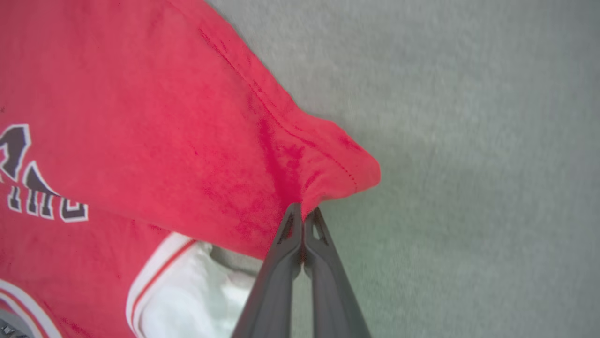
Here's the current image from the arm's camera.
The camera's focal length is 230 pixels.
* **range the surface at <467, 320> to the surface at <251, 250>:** 0.144m
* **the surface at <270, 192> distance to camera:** 0.141m
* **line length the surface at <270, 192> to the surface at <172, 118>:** 0.080m
